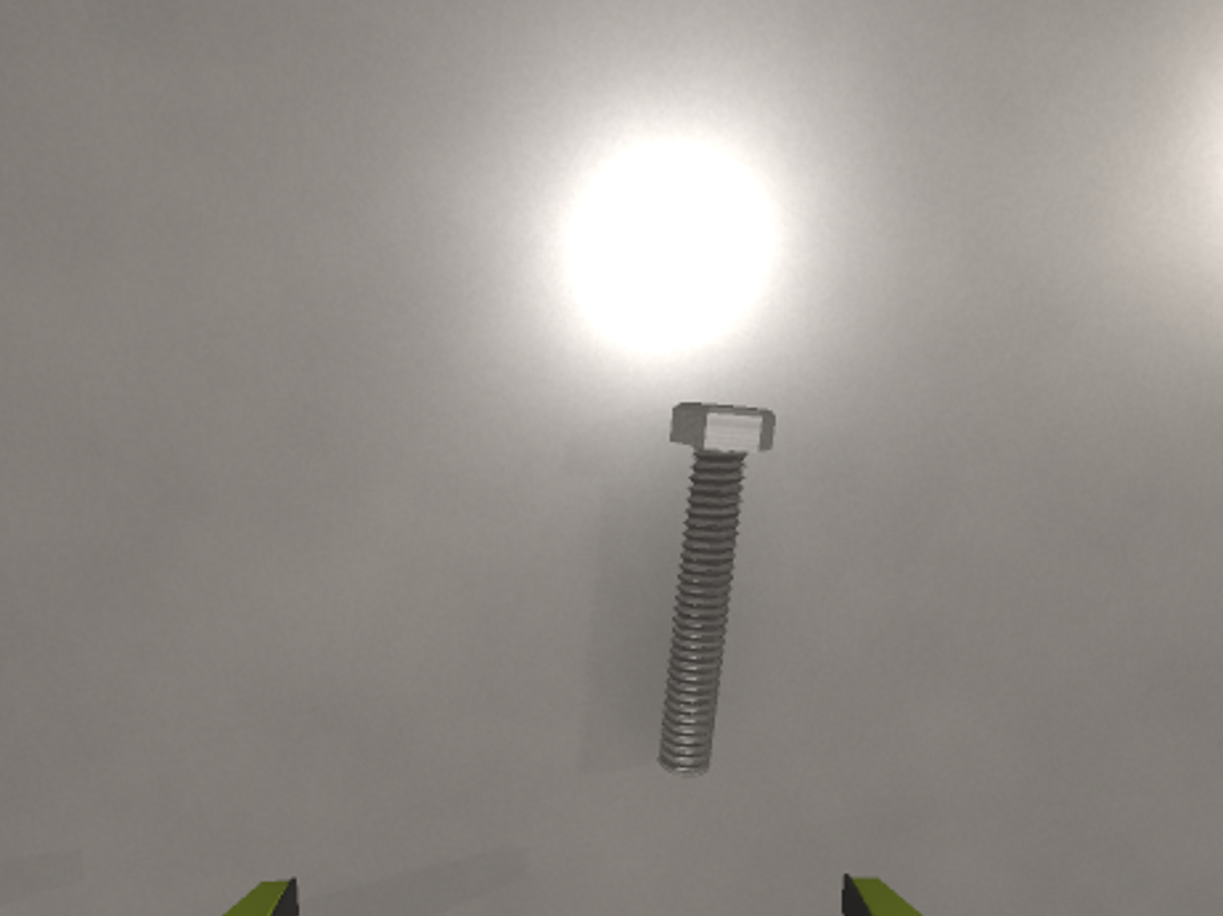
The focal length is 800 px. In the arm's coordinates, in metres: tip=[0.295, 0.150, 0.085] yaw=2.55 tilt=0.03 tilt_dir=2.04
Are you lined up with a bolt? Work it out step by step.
Bolt: at (705, 573)
Spot straight below the gripper: (565, 777)
Error right in the image ~ 0.020 m
Error up in the image ~ 0.035 m
Image right, in the arm's axes = (cos(yaw), sin(yaw)) = (cos(2.55), sin(2.55)) = (-0.830, 0.558)
Image up, in the arm's axes = (-sin(yaw), cos(yaw)) = (-0.558, -0.830)
Move = error right * image right + error up * image up = 0.020 * (-0.830, 0.558) + 0.035 * (-0.558, -0.830) = (-0.036, -0.018) m
Target = tip + move = (0.295, 0.150) + (-0.036, -0.018) = (0.259, 0.132) m
Distance to move = sqrt((-0.036)**2 + (-0.018)**2) = 0.040 m
Lined up (within 0.02 m)? 0.040 >= 0.02, so no
